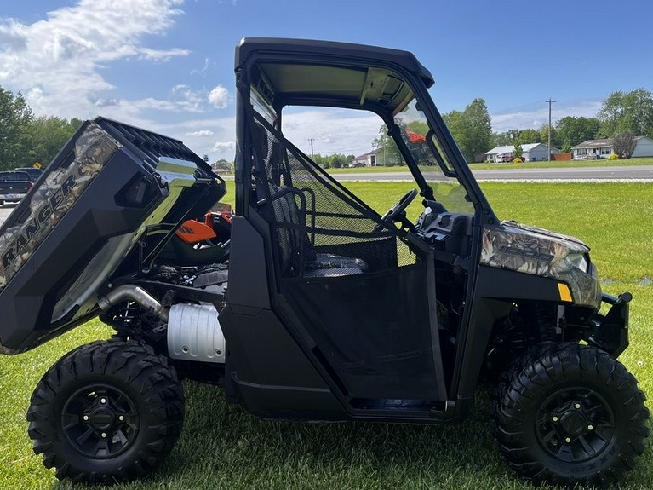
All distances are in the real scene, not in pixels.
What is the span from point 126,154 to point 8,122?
65.3m

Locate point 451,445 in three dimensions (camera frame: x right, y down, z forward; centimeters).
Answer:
(74, 118, 303)

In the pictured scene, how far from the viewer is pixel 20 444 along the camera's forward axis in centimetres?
304

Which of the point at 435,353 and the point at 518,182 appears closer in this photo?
the point at 435,353

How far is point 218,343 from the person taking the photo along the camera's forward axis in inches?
109

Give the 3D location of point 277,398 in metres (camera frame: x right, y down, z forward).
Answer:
(-0.25, 0.78, 2.60)

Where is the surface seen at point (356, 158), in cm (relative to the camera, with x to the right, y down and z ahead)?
(21, -61, 366)

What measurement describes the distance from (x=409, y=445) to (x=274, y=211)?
1613mm

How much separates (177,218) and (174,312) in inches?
40.3

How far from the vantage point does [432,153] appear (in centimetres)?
317

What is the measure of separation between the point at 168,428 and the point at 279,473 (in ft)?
2.07

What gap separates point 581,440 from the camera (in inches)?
105

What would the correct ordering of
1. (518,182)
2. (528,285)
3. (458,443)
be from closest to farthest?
(528,285) → (458,443) → (518,182)

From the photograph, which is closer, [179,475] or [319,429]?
[179,475]

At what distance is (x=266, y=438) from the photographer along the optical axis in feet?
10.1

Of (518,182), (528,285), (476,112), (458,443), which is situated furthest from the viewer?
(518,182)

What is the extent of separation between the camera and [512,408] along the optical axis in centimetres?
262

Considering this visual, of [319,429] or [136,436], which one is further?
[319,429]

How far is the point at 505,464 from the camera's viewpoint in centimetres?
283

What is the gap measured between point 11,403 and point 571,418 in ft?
11.8

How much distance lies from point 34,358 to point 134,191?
281 cm

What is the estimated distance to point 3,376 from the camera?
160 inches

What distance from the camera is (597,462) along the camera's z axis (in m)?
2.63
